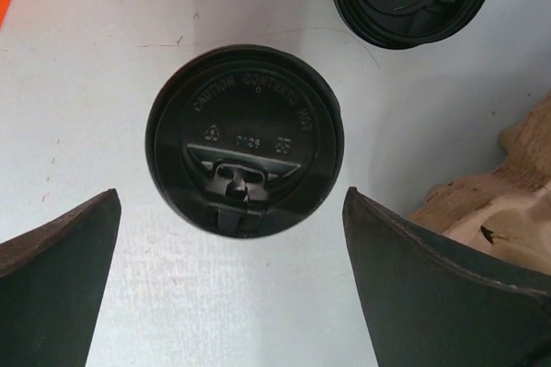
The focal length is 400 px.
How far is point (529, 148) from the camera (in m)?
0.234
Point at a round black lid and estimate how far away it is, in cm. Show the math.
Position in the image: (246, 138)
Opposite edges: (146, 141), (342, 141)
Span in pixels = 342 - 146 = 196 px
True span: about 8.4 cm
Depth = focal length * true span / span in pixels = 400 * 8.4 / 196 = 17.1 cm
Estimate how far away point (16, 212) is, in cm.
30.1
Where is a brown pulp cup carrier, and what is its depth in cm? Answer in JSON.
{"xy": [533, 213], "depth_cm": 22.5}
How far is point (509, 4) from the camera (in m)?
0.268
